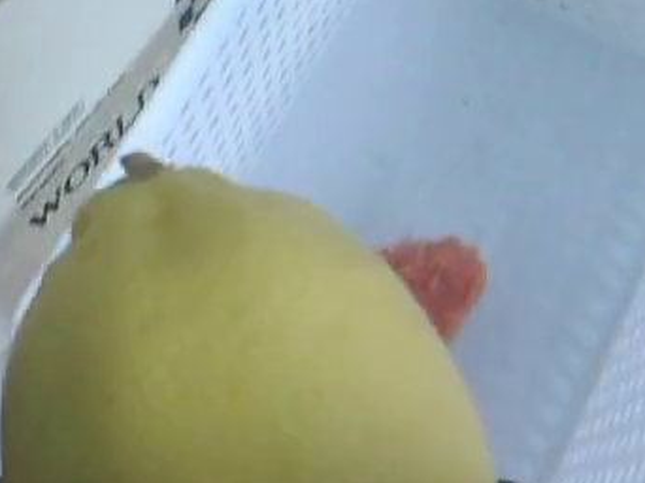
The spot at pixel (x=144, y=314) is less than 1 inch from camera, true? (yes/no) No.
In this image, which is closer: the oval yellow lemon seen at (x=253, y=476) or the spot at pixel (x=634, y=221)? It looks like the oval yellow lemon seen at (x=253, y=476) is nearer.
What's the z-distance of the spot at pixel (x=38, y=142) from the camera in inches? It's 8.7 inches away.
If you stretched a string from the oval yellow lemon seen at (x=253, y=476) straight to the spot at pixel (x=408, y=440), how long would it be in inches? approx 0.6 inches
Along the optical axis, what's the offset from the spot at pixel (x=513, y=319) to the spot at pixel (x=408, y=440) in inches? Close to -8.3 inches.
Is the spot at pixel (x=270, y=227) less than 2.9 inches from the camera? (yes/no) No.
